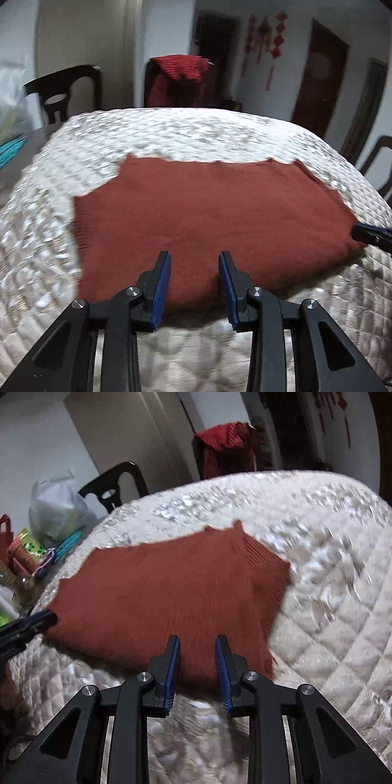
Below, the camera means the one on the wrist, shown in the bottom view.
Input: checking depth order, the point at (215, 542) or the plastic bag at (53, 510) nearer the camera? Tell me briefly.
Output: Closer: the point at (215, 542)
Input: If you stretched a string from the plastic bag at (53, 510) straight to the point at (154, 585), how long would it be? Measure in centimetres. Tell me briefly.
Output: Around 81.2 centimetres.
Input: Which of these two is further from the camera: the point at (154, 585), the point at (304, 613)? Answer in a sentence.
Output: The farther one is the point at (154, 585).
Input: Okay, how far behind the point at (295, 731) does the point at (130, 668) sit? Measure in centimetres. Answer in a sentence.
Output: It's 9.3 centimetres deeper.
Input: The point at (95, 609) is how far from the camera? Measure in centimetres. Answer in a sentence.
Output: The depth is 19.8 centimetres.
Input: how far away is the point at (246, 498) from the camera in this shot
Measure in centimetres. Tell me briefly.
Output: Somewhere near 32.6 centimetres.
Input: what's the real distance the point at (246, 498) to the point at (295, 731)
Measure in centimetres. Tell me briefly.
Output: Looks like 36.6 centimetres.
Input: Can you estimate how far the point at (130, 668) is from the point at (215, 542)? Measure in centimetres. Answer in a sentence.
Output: I'd say 16.6 centimetres.
